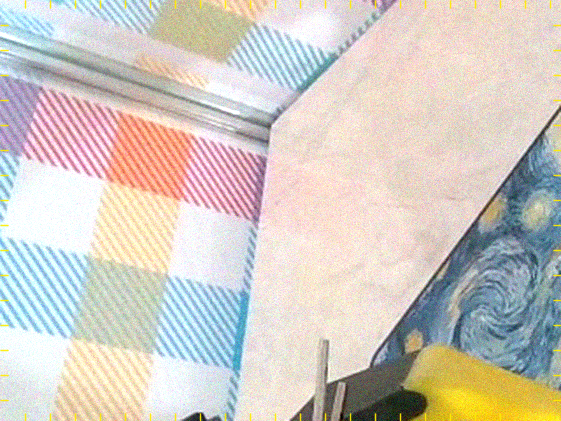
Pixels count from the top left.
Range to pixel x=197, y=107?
around 81.0 centimetres

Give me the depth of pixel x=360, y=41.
around 62.4 centimetres

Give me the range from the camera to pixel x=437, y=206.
around 44.7 centimetres

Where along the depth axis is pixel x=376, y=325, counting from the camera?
around 47.6 centimetres

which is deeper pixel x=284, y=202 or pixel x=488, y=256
pixel x=284, y=202

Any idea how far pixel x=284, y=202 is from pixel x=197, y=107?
around 18.8 centimetres

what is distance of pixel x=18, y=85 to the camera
around 74.8 centimetres

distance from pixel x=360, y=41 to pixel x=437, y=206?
around 23.5 centimetres

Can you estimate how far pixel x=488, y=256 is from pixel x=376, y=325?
around 21.5 centimetres

